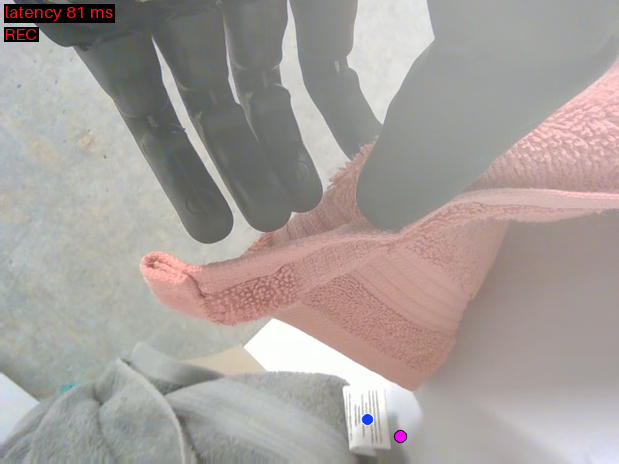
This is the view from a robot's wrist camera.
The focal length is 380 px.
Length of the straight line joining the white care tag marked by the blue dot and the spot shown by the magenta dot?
3.4 cm.
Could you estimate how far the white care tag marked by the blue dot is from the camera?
24.7 cm.
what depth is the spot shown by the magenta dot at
26.0 cm.
